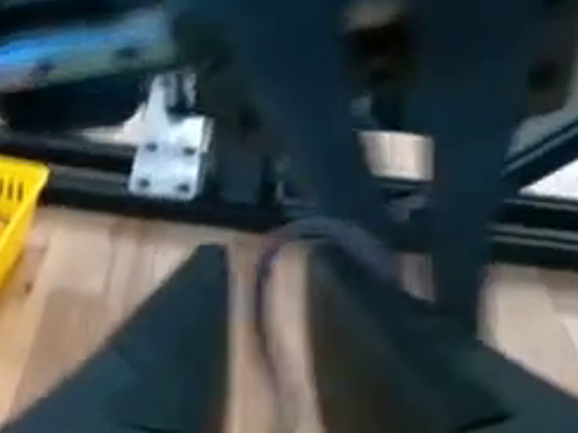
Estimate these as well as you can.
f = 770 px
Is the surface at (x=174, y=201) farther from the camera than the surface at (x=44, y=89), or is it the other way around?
surface at (x=174, y=201)
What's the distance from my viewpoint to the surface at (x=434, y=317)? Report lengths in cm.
8.4
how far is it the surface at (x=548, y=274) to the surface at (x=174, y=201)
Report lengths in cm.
28.4
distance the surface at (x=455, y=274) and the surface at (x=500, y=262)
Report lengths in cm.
50.6
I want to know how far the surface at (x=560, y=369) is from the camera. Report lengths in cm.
52.2
